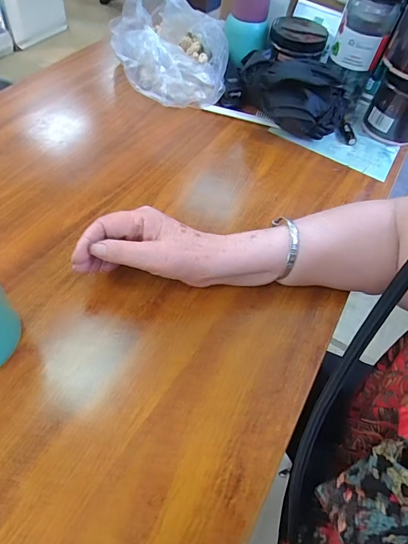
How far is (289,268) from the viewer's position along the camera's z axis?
1.158ft

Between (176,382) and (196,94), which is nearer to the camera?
(176,382)

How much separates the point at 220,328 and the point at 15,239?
0.229m

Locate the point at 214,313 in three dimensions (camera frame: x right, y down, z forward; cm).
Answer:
(1.0, 4.0, 35.9)

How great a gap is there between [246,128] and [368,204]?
0.239 m

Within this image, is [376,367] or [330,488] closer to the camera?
[330,488]

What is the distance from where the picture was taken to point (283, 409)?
31.4cm

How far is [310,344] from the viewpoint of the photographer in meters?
0.354

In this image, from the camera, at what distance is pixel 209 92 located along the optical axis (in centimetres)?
53.0

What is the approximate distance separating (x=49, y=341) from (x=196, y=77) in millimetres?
409

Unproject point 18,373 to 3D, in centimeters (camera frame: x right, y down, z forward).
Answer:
(-15.2, 8.3, 30.6)

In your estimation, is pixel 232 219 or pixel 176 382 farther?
pixel 232 219

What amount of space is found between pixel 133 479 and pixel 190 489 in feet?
0.138

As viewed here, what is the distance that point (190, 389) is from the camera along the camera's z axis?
0.315 metres

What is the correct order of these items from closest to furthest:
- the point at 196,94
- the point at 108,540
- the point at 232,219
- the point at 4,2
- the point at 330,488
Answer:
the point at 330,488 < the point at 108,540 < the point at 232,219 < the point at 196,94 < the point at 4,2

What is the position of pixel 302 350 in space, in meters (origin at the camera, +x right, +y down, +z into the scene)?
(0.093, 0.073, 0.350)

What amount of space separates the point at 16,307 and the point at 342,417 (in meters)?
0.425

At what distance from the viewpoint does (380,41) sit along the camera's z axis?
49.3 centimetres

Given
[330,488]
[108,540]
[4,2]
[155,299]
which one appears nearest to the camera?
[330,488]

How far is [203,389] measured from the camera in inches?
12.46

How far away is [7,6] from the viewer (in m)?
1.701

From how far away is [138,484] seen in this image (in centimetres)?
27.0

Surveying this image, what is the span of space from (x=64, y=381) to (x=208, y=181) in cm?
28.5
